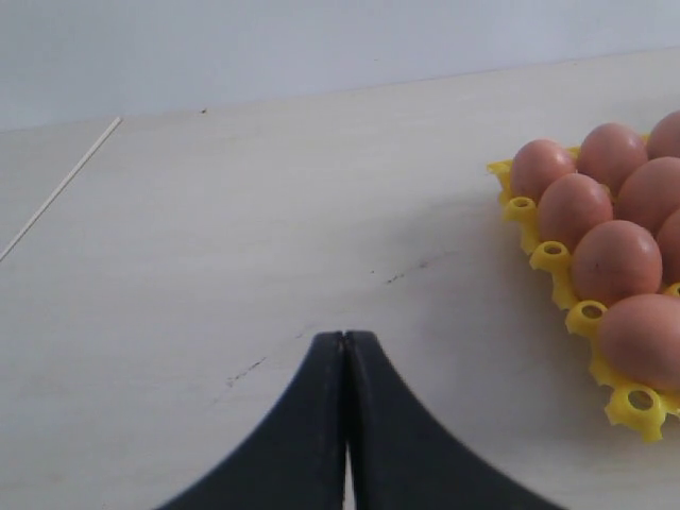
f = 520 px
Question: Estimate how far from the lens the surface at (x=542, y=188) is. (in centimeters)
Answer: 33.5

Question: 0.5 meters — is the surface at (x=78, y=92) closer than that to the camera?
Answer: No

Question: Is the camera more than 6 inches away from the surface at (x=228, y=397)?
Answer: Yes

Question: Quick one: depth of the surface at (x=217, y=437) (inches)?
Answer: 11.3

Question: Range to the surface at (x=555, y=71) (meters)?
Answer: 0.611

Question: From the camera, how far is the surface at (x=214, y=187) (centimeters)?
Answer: 50.8

